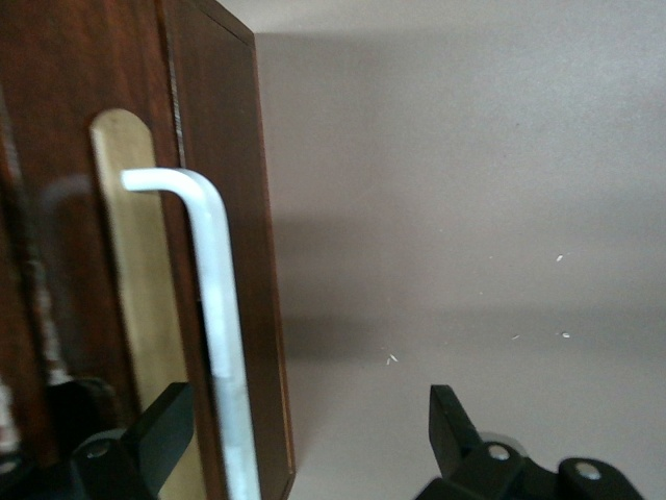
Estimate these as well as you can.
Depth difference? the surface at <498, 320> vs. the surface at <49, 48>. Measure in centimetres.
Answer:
16 cm.
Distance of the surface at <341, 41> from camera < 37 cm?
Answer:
Yes.
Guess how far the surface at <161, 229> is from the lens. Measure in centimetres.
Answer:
16 cm.
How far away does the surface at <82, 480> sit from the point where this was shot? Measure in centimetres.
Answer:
9 cm.
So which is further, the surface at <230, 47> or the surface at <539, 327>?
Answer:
The surface at <539, 327>.
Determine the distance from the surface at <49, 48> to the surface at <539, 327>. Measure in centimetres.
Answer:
30 cm.
